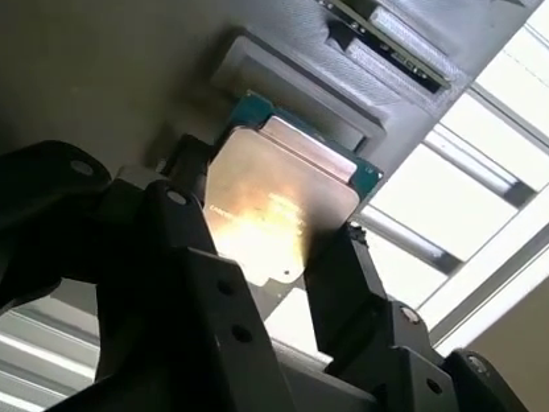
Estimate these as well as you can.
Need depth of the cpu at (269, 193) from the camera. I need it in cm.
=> About 14.1cm from the camera.
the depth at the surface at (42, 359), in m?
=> 0.238m from the camera.
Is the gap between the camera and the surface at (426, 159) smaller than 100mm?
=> No.
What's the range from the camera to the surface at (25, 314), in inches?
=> It's about 8.8in away.
